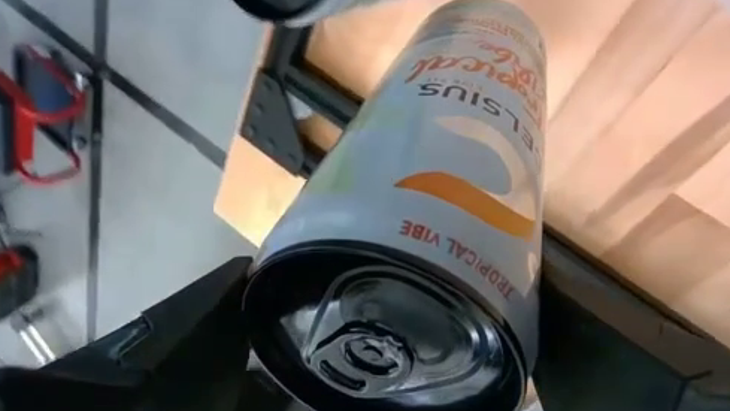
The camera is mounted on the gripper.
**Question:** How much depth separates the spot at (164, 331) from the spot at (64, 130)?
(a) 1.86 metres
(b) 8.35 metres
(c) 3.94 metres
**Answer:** a

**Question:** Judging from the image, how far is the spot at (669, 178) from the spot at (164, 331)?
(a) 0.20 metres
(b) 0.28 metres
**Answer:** b

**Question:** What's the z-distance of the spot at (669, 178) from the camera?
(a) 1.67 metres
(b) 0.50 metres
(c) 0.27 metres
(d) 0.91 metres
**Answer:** c

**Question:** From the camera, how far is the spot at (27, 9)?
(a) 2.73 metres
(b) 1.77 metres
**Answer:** b

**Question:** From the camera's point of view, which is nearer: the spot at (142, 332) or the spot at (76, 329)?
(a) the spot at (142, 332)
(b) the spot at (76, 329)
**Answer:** a

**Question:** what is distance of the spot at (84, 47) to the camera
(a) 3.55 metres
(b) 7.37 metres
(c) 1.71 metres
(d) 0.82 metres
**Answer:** c

